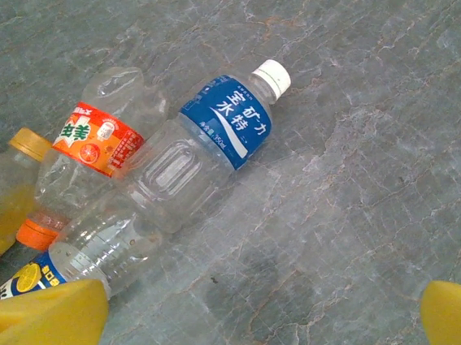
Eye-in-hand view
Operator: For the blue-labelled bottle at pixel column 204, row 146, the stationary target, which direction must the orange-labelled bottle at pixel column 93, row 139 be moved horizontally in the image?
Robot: right
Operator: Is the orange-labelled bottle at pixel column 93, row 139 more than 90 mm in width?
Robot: No.
